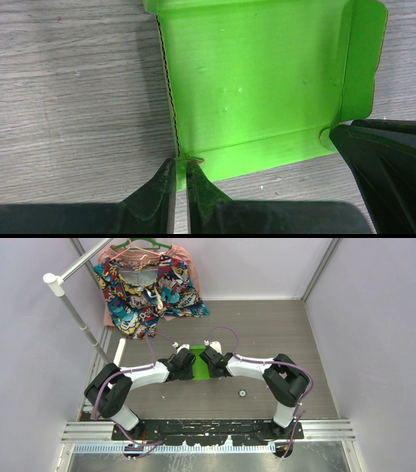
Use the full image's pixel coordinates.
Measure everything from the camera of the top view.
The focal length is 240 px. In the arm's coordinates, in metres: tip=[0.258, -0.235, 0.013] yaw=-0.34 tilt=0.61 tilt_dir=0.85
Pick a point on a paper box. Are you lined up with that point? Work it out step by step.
Paper box: pixel (253, 90)
Spot straight below the gripper: (179, 165)
Offset right in the image ≈ 0.045 m
Offset up in the image ≈ 0.044 m
Image right, in the arm's axes = (cos(yaw), sin(yaw)) = (cos(-0.34), sin(-0.34)) = (0.943, -0.333)
Image up, in the arm's axes = (-sin(yaw), cos(yaw)) = (0.333, 0.943)
Move = offset right * image right + offset up * image up = 0.045 * (0.943, -0.333) + 0.044 * (0.333, 0.943) = (0.057, 0.027) m
Goal = tip + move = (0.258, -0.235) + (0.057, 0.027) = (0.315, -0.208) m
Distance to move = sqrt(0.057^2 + 0.027^2) = 0.063 m
Lined up (within 0.02 m)? 0.063 >= 0.02, so no
